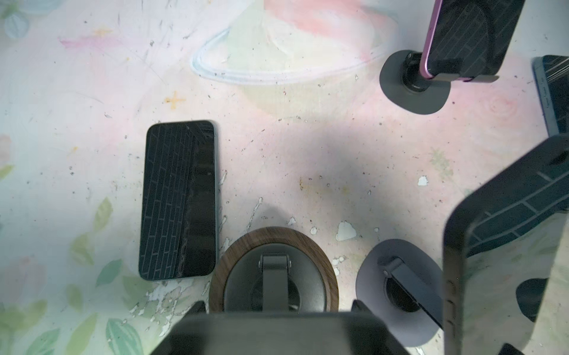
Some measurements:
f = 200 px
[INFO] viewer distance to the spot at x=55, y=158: 0.213 m
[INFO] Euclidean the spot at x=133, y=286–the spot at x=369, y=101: 0.308 m
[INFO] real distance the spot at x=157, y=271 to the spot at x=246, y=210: 0.095 m
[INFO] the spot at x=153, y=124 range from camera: 0.213 m
